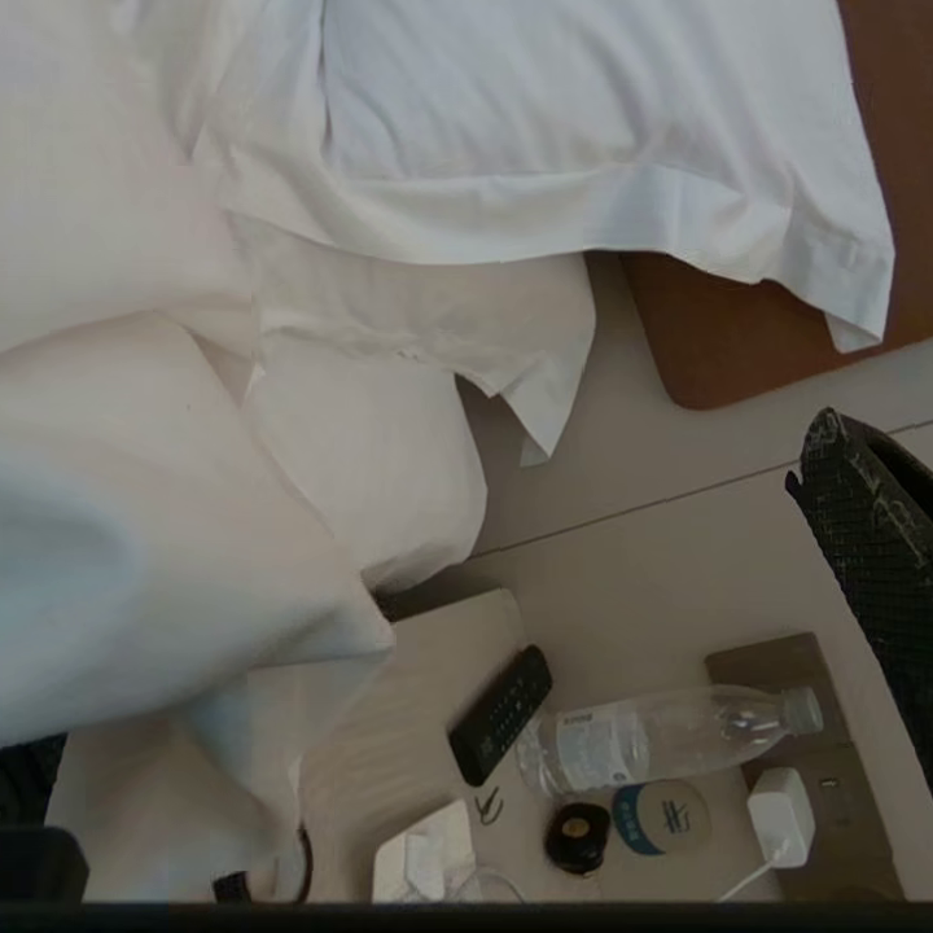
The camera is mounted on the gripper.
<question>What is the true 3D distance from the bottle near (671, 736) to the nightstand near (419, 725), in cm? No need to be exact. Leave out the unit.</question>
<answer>20</answer>
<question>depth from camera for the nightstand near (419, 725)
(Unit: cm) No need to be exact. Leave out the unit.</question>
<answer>61</answer>
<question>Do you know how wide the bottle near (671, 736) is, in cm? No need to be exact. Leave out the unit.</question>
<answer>6</answer>
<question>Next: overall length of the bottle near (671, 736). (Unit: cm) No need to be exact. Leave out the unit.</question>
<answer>25</answer>
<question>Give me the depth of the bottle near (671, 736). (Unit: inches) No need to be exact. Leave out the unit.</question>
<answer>26</answer>
